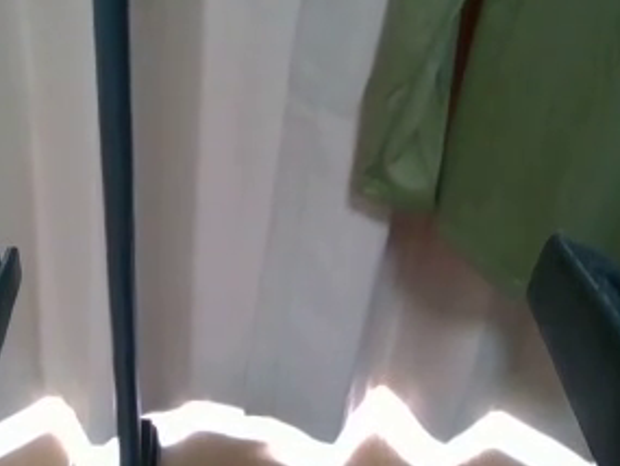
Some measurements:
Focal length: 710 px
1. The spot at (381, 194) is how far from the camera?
62.3cm
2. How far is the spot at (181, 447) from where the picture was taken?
87.7cm
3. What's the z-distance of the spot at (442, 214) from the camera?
62.2cm
